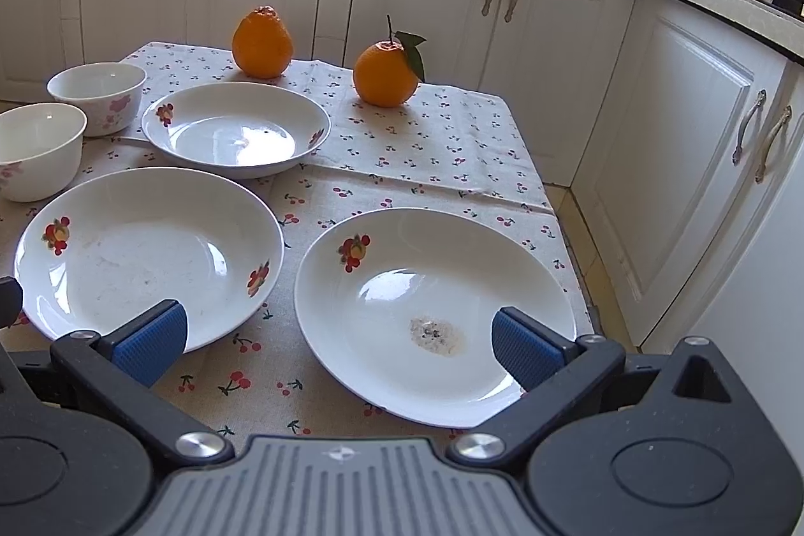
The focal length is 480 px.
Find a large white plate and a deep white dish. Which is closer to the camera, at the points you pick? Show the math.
Large white plate: pixel (231, 130), depth ≈ 47.8 cm
Deep white dish: pixel (29, 167), depth ≈ 30.6 cm
Comparison: 30.6 < 47.8
Closer: deep white dish
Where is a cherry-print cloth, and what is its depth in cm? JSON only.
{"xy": [451, 150], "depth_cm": 52.1}
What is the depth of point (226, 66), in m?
0.634
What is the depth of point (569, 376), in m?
0.073
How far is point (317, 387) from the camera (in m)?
0.255
